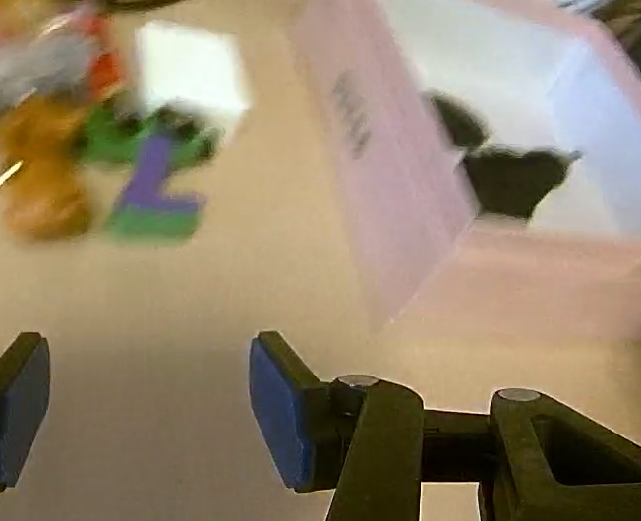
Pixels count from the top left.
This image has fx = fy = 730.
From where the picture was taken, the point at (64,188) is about 10 in away.
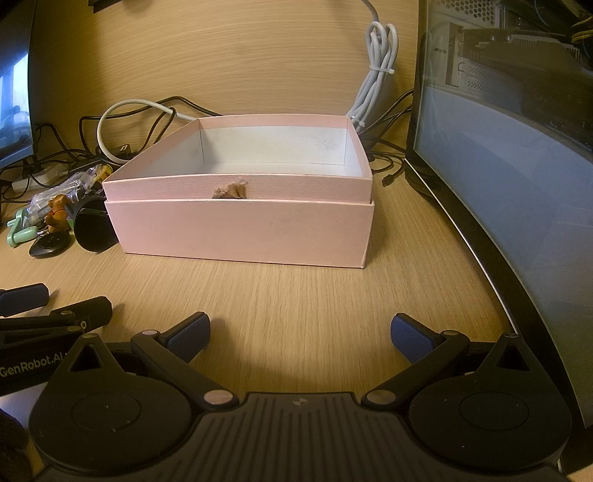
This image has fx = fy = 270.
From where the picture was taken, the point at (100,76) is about 12 in away.
